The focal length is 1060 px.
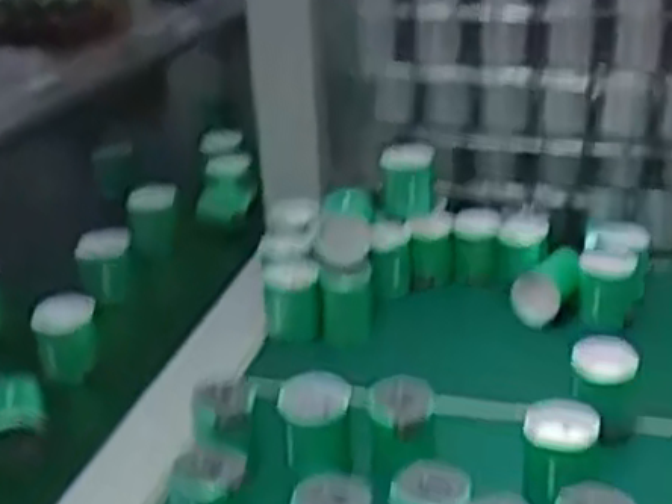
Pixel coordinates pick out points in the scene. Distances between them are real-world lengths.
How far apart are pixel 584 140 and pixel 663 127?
0.047 metres

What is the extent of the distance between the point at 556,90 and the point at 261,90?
0.590 ft

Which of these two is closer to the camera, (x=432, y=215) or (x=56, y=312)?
(x=56, y=312)

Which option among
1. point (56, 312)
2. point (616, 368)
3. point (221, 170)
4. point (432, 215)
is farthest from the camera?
point (221, 170)

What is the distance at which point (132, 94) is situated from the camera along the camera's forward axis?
1619mm

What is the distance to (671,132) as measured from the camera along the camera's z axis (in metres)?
0.623

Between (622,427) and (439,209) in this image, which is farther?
(439,209)

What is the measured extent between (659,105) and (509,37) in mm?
97

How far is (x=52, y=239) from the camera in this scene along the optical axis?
1537 millimetres

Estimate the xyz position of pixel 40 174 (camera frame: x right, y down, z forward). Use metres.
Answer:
(-0.401, -0.104, 1.485)

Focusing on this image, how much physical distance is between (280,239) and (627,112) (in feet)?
0.709

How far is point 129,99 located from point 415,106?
1.027 metres

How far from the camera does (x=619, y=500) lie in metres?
0.381

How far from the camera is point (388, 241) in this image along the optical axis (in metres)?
0.618

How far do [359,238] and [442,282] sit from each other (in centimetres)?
7.1

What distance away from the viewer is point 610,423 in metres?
0.490

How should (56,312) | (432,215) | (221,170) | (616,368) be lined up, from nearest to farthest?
(616,368), (56,312), (432,215), (221,170)

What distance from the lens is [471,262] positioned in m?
0.618

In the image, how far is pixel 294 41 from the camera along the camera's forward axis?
64.6cm

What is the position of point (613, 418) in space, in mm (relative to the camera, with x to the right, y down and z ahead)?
(131, 78, 491)

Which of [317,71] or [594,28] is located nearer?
[594,28]

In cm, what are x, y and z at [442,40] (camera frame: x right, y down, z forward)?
(6.3, -12.5, 63.0)

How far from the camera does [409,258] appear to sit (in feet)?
2.007
